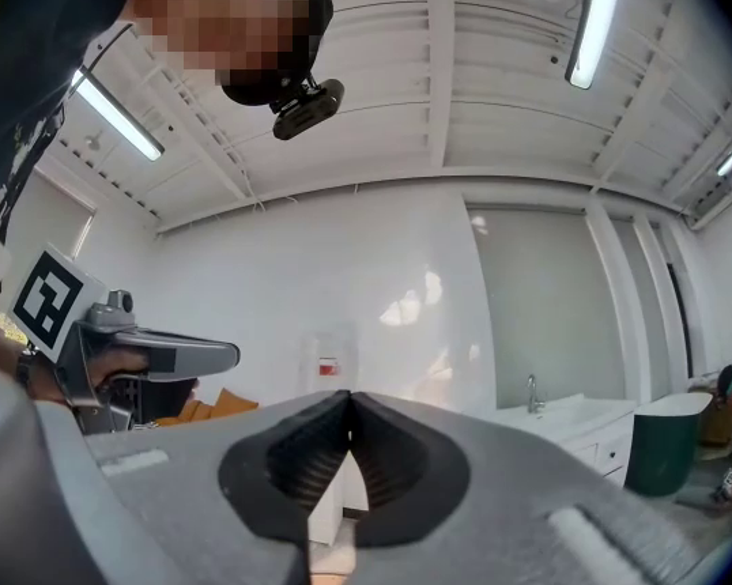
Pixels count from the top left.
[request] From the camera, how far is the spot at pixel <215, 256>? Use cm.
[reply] It's 190.9 cm away.
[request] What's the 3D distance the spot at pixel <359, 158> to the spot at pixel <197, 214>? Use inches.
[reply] 82.7 in
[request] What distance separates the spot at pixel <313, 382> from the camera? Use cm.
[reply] Estimated at 112.4 cm.
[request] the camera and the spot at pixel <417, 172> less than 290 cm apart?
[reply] yes
